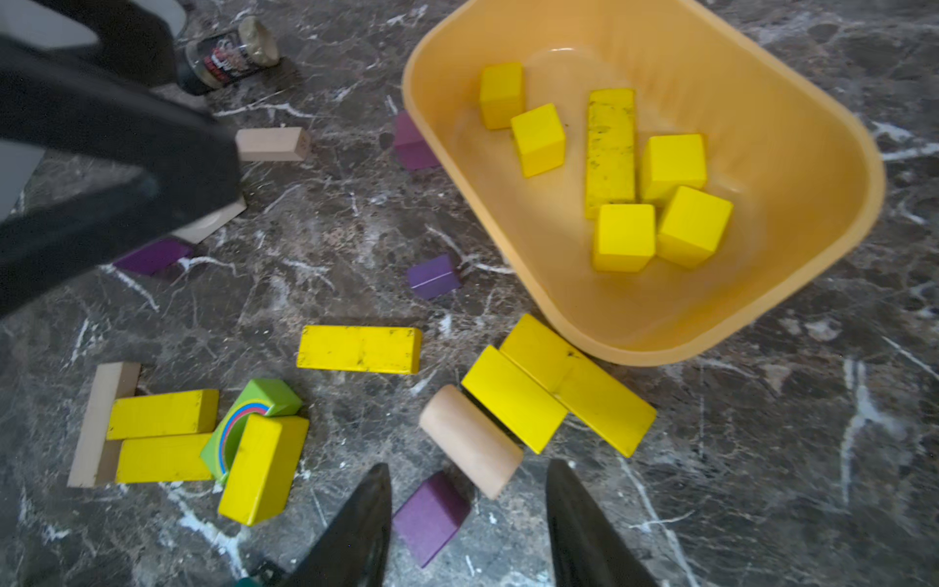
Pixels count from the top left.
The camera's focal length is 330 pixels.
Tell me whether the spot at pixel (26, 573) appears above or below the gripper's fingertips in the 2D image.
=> below
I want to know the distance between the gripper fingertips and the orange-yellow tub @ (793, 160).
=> roughly 0.223 m
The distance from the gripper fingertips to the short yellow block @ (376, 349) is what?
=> roughly 0.149 m
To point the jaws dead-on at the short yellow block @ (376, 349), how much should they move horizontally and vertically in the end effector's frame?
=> 0.065 m left, then 0.049 m down
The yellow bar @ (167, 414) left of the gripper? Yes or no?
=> yes
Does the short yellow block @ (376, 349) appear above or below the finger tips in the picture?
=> above
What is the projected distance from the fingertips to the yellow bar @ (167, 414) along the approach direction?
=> roughly 0.123 m
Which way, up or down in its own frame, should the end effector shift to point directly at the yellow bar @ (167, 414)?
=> down
